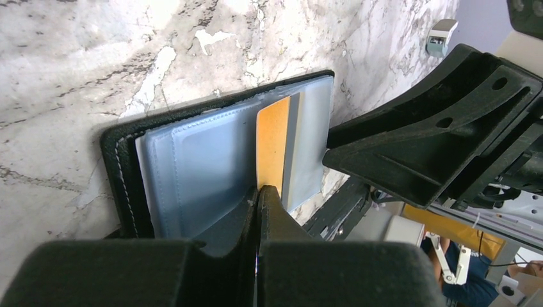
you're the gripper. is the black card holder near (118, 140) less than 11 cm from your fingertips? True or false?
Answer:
true
